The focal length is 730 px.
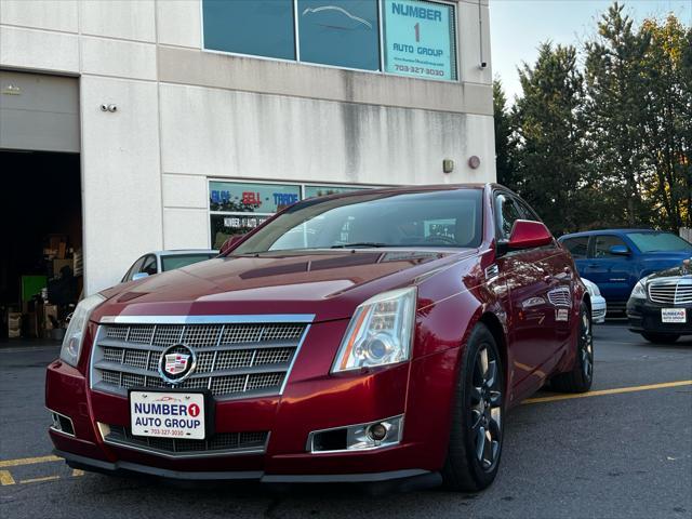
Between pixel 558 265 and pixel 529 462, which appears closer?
pixel 529 462

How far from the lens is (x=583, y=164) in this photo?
1319 inches

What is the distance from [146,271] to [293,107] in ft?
17.7

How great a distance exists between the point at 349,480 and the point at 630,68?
30.7 m

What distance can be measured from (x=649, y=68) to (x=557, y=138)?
245 inches

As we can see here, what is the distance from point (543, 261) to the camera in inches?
189

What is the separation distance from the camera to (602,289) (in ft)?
44.1

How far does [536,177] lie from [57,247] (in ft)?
78.8

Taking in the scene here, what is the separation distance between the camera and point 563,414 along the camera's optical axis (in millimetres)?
4961

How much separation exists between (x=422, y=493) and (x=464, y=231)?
4.72ft

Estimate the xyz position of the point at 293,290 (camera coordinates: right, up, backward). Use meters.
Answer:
(-0.21, -0.12, -2.95)

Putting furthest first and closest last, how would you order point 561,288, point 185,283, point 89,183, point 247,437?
point 89,183
point 561,288
point 185,283
point 247,437

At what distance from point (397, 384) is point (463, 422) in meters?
0.46

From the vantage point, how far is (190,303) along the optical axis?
2.92 meters

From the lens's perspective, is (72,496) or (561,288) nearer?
(72,496)

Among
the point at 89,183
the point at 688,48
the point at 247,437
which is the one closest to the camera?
the point at 247,437

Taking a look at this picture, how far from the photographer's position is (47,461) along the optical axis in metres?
4.02

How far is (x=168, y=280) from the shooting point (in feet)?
11.4

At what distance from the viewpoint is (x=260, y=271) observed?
3.40 meters

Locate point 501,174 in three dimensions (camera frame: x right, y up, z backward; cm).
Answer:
(758, 415, -3569)

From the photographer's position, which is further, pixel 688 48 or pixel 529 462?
pixel 688 48

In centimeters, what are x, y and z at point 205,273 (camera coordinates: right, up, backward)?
(-68, -7, -355)

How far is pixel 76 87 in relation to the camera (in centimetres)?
1207
